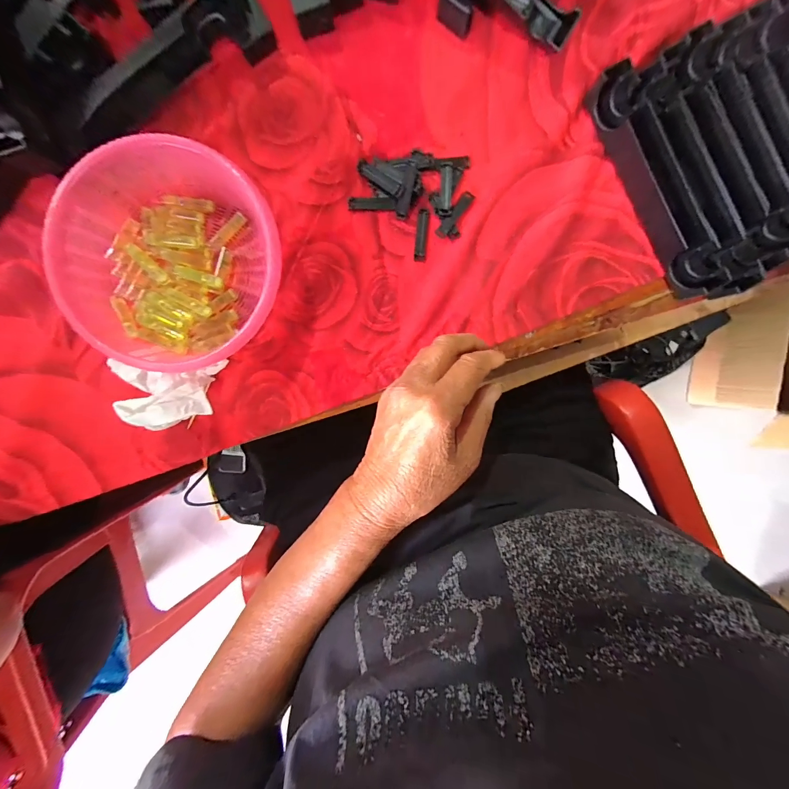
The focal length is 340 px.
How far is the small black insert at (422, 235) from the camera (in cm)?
30.1
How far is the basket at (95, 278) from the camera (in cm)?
27.5
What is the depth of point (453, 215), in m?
0.295
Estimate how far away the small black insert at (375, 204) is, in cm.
29.9
